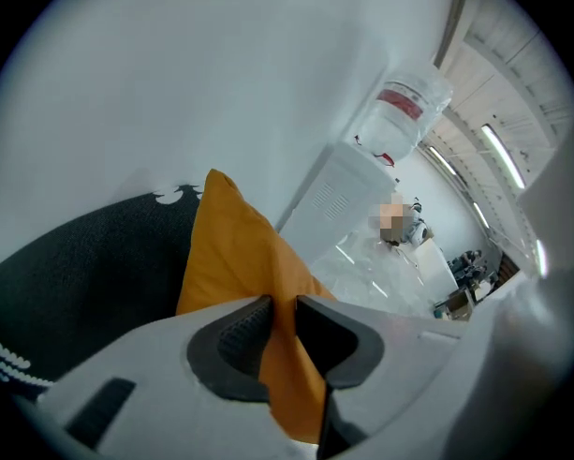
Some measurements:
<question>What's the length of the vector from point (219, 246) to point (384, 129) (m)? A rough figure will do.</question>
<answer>Just about 0.65 m.</answer>
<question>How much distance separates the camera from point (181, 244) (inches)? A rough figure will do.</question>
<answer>The depth is 8 in.</answer>
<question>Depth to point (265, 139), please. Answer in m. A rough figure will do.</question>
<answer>I'd estimate 0.28 m.</answer>
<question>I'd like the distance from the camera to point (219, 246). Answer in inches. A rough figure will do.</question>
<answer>Close to 5 in.</answer>
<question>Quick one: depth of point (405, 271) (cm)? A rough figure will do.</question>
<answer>Roughly 209 cm from the viewpoint.</answer>
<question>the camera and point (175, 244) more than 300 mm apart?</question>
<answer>no</answer>
